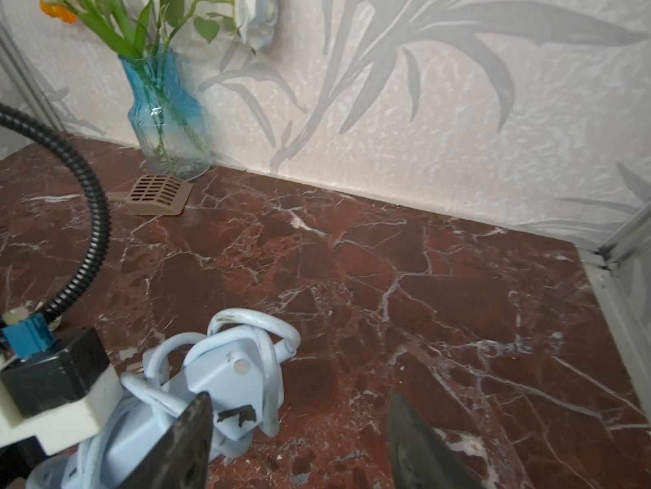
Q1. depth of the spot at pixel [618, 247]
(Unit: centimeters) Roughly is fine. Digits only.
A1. 49

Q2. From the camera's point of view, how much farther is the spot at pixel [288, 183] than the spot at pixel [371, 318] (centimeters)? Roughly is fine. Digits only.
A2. 17

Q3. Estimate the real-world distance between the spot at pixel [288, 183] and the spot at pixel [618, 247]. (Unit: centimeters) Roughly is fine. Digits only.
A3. 56

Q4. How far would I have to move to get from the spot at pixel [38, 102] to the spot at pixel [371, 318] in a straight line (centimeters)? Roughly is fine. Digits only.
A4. 87

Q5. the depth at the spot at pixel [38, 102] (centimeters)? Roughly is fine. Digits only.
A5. 58

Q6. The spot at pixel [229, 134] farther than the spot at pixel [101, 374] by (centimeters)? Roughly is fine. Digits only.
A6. 41

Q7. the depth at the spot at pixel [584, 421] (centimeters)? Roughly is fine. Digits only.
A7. 31

